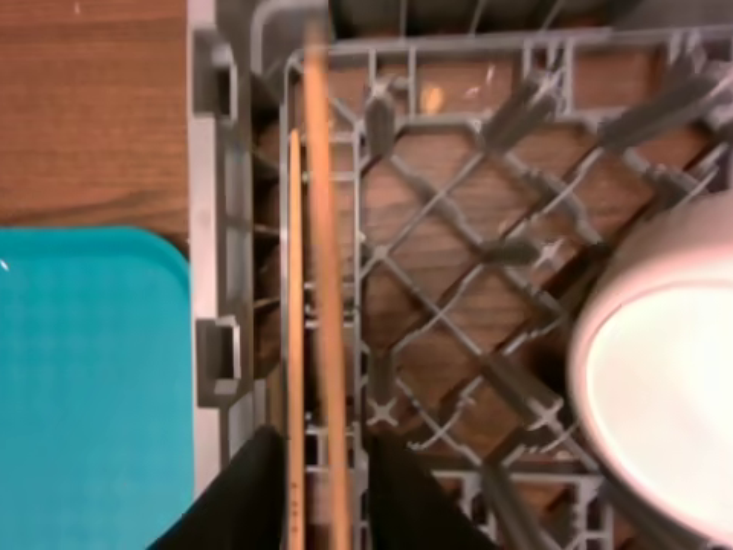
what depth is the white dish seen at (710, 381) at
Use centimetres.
15.5 centimetres
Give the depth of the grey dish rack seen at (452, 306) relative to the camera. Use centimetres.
25.1 centimetres
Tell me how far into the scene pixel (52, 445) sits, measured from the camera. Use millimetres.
261 millimetres
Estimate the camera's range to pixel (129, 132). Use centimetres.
26.0 centimetres
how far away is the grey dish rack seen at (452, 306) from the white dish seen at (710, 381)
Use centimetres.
11.4 centimetres
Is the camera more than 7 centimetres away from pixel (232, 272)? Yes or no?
yes
